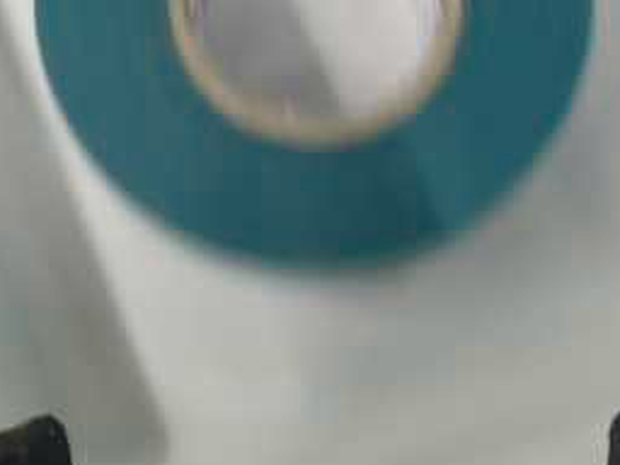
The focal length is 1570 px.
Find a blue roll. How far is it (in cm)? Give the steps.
Pixel: (379, 197)
Opposite edges: (39, 35), (592, 35)
Span in pixels = 592 - 39 = 553 px
Real span ≈ 7.1 cm
Distance from the camera = focal length * real span / span in pixels = 1570 * 7.1 / 553 = 20.2 cm
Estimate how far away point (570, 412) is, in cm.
21.6
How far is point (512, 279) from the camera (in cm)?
22.1
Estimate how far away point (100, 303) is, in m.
0.218
